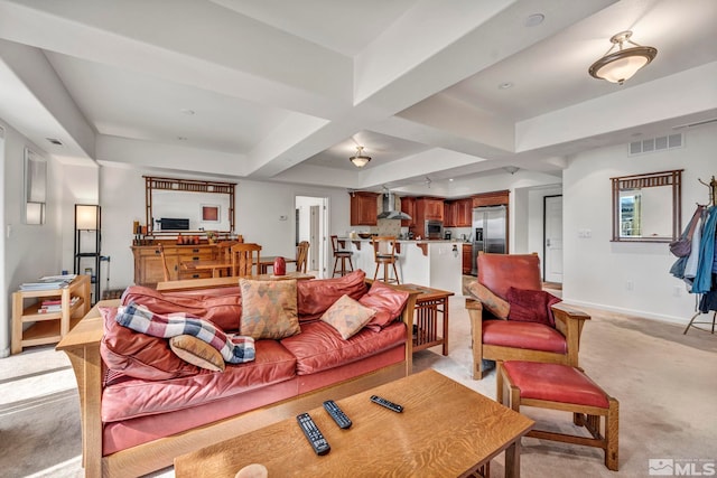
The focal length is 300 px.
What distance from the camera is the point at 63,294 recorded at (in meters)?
3.21

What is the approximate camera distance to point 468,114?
11.9 ft

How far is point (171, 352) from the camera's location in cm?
159

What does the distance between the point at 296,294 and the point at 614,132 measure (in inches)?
152

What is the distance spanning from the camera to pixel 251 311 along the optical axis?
2168 millimetres

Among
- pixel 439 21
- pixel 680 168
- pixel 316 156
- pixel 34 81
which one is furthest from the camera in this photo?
pixel 316 156

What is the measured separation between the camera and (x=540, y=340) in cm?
232

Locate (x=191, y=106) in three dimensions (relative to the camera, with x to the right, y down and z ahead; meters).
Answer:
(-1.95, -1.54, 3.51)

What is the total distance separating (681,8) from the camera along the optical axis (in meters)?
2.06

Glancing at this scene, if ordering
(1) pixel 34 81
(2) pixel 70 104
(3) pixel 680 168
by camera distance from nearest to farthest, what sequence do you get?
1. (1) pixel 34 81
2. (2) pixel 70 104
3. (3) pixel 680 168

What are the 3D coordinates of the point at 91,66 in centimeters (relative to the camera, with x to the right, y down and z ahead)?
(-237, -153, 268)

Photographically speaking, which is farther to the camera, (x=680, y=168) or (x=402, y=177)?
(x=402, y=177)

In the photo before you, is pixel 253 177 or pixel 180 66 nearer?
pixel 180 66

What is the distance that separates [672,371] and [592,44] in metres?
2.88

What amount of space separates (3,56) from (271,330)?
244 cm

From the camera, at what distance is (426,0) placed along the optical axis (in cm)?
198

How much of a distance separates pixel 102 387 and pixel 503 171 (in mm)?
7492

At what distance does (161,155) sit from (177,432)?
4.67 m

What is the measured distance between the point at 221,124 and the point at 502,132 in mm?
3756

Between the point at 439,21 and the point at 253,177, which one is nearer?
the point at 439,21

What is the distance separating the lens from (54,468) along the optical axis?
1576mm

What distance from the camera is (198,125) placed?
13.5ft

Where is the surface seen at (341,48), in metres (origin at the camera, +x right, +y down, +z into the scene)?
(-0.14, -1.58, 2.50)
